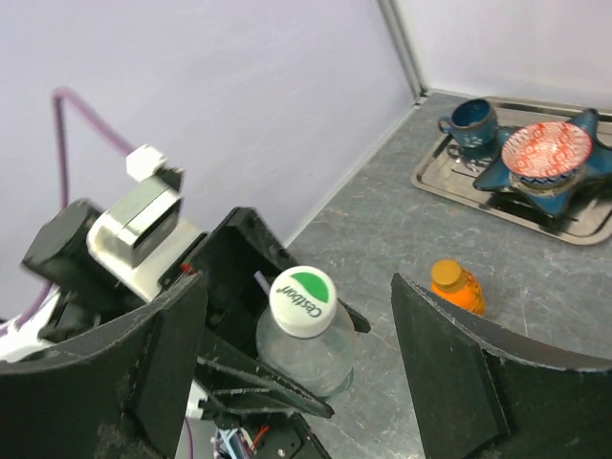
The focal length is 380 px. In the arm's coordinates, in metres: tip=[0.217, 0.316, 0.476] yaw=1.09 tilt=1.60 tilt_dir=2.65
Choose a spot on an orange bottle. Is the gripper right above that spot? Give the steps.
Orange bottle: at (455, 284)
Where the gripper would land: below the picture
Error right in the picture: about 0.035 m
Error up in the picture: about 0.186 m
Picture right, in the arm's axes = (cos(yaw), sin(yaw)) = (cos(1.09), sin(1.09)) = (0.462, 0.887)
Picture up, in the arm's axes = (-sin(yaw), cos(yaw)) = (-0.887, 0.462)
Move = error right * picture right + error up * picture up = 0.035 * (0.462, 0.887) + 0.186 * (-0.887, 0.462) = (-0.149, 0.117) m
Target = tip + move = (0.217, 0.316) + (-0.149, 0.117) = (0.068, 0.433) m
Length of the move = sqrt((-0.149)^2 + 0.117^2) = 0.189 m
Lined up (within 0.02 m)? 0.189 >= 0.02, so no
